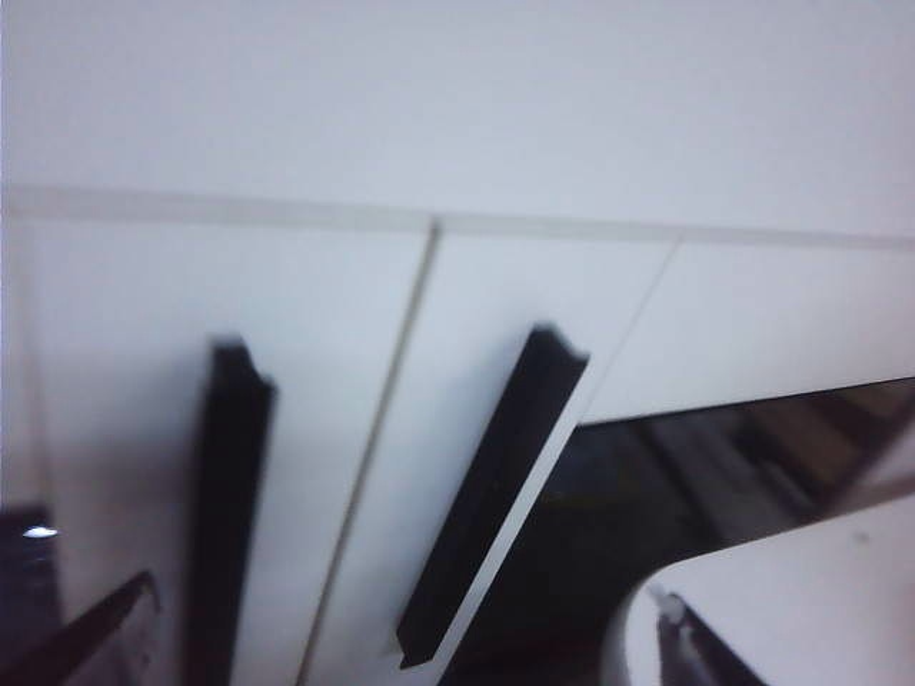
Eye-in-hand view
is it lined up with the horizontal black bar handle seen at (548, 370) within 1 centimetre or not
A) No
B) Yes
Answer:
A) No
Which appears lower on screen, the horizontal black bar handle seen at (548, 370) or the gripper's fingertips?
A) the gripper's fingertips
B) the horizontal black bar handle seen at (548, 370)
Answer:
A) the gripper's fingertips
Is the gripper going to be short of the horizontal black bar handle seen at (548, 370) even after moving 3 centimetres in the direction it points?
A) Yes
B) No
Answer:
A) Yes
